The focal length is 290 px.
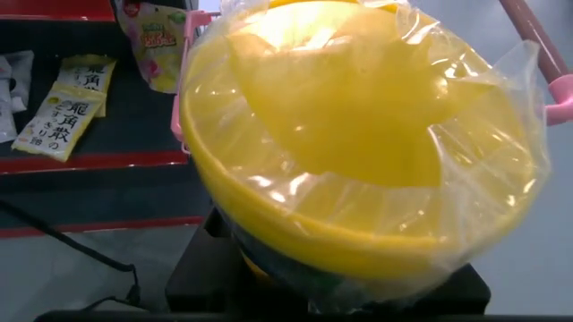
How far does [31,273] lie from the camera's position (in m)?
1.010

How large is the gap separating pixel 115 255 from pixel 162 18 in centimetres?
83.7

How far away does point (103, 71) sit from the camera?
0.769 meters

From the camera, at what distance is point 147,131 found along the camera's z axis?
0.730 meters

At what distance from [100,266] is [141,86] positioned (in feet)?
2.228

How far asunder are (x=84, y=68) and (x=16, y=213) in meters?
0.611

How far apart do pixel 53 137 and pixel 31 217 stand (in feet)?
1.728

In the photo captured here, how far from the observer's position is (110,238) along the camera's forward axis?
1076 millimetres

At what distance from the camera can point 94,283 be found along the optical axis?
1.016 m

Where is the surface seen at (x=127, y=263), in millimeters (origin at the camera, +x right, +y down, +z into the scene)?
(-559, 360, 1052)

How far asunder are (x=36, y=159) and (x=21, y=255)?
589 millimetres

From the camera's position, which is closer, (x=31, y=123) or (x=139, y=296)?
(x=31, y=123)

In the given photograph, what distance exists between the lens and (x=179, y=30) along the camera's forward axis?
669 millimetres

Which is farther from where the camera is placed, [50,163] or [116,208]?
[116,208]

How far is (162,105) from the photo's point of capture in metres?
0.764

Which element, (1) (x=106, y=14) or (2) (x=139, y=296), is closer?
(1) (x=106, y=14)

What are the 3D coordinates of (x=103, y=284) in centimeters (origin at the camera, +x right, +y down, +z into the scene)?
(-62.4, 42.2, 101.7)

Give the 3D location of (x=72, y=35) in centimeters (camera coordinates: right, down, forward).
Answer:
(-52.8, -32.0, 73.5)

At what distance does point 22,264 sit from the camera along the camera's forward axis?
1016 millimetres

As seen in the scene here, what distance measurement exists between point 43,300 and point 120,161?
0.669 meters

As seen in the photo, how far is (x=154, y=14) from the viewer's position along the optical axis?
0.656 metres
